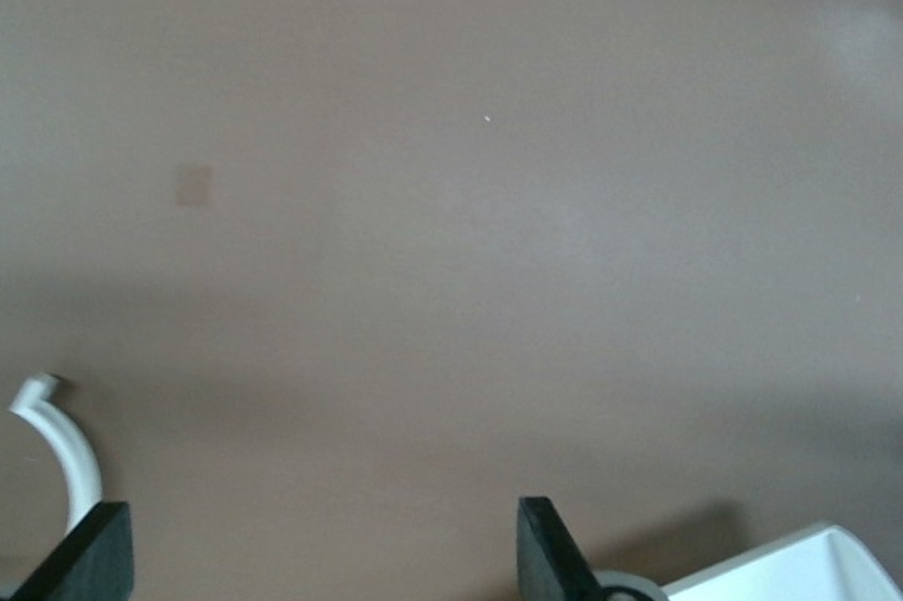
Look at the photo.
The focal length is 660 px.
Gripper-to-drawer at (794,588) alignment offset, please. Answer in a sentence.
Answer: Slide 293 millimetres to the right and 175 millimetres down.
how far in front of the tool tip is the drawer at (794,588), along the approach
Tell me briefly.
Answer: Around 253 millimetres forward.
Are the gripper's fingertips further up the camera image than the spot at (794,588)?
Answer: Yes.
